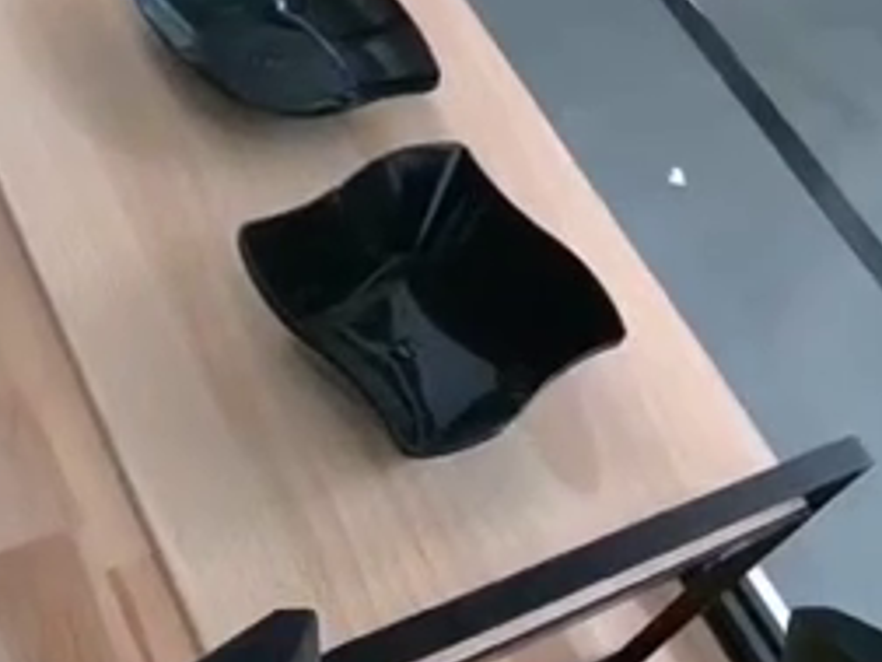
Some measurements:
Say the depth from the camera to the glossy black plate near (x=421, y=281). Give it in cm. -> 34.9
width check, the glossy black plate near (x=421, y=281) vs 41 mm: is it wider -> yes
